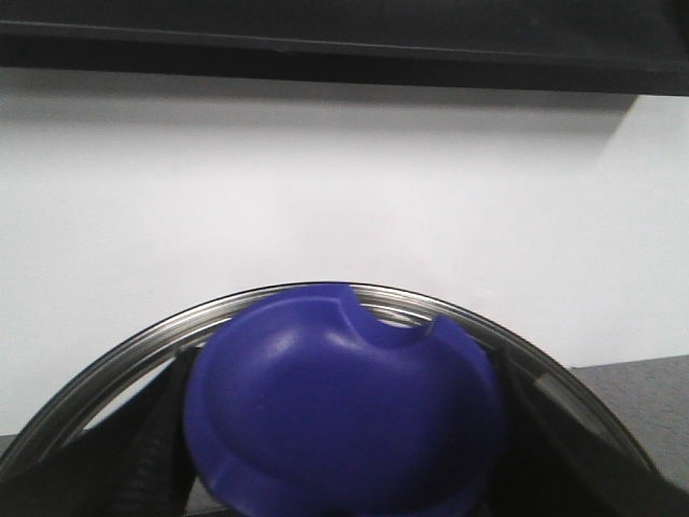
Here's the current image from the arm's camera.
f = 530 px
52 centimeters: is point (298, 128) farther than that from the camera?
no
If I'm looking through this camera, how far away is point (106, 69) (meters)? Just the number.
0.276
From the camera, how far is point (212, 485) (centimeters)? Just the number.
8.4
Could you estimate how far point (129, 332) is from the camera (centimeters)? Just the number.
41.3
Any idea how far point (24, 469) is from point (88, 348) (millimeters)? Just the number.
275
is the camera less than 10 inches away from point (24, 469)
yes
